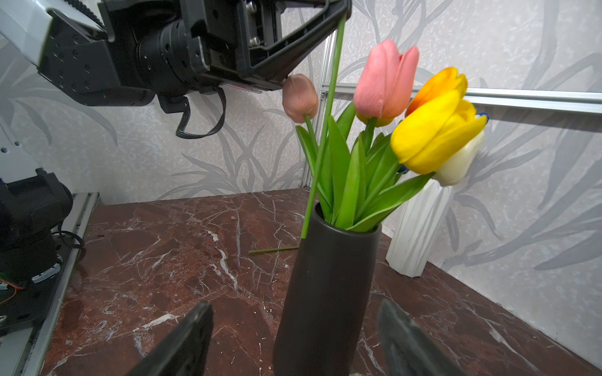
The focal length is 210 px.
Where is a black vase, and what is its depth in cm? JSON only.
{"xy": [333, 270], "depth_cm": 18.6}
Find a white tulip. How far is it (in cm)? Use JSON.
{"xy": [452, 171], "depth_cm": 14.3}
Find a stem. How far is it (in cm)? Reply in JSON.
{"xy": [343, 18], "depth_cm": 14.5}
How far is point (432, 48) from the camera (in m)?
0.562
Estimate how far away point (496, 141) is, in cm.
47.2
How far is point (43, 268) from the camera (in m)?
0.316
